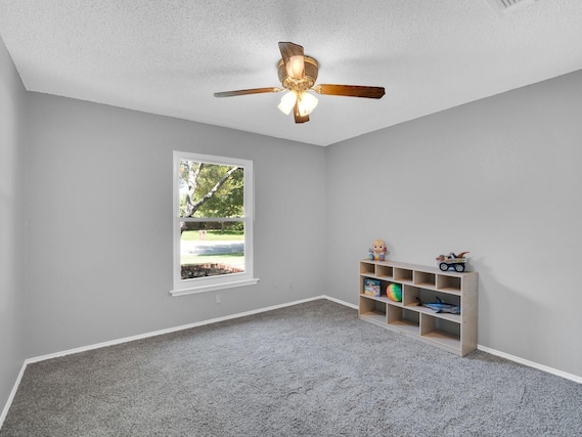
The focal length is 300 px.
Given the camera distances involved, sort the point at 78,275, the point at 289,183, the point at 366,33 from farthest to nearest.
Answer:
1. the point at 289,183
2. the point at 78,275
3. the point at 366,33

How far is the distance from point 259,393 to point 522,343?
7.70 ft

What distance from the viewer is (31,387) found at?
2300mm

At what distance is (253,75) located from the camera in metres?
2.43

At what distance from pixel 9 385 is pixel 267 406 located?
6.02 ft

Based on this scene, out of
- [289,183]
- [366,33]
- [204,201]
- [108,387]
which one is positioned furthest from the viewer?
[289,183]

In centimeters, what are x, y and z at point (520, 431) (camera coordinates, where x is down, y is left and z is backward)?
(130, -140, -181)

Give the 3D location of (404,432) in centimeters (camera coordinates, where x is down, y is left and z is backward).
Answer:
(130, -69, -181)

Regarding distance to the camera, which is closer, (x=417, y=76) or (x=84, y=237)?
(x=417, y=76)

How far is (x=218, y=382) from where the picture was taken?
7.77ft

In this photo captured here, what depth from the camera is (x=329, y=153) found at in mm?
4745

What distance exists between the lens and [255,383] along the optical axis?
236 cm

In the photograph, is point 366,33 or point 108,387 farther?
point 108,387

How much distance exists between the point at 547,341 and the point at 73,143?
463 cm

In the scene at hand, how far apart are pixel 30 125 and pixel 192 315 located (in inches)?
97.7

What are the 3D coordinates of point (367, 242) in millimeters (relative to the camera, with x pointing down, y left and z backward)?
(331, -1073, -4162)

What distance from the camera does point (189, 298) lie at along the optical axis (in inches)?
140

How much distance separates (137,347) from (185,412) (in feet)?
4.24

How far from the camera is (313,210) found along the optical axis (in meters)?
4.70

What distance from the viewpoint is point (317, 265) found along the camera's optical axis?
4.75 meters

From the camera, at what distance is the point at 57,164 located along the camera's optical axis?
112 inches

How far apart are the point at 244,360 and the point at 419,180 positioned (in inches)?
107

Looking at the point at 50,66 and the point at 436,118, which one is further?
the point at 436,118
